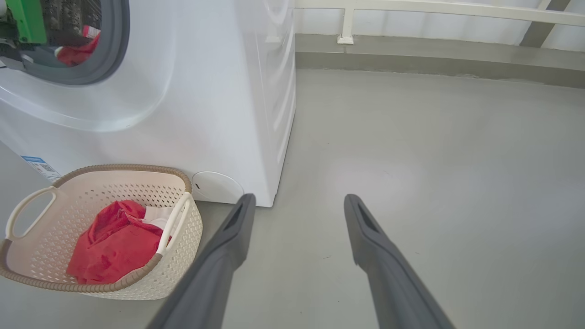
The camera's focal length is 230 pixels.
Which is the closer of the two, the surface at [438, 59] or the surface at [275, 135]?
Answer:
the surface at [275, 135]
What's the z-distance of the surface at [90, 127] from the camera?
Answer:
39.1 centimeters
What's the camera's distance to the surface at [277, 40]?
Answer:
42.1 centimeters
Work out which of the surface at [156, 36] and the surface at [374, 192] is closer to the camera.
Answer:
the surface at [156, 36]
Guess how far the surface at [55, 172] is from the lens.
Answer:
51.6 centimeters
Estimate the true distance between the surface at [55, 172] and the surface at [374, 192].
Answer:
77.4 centimeters
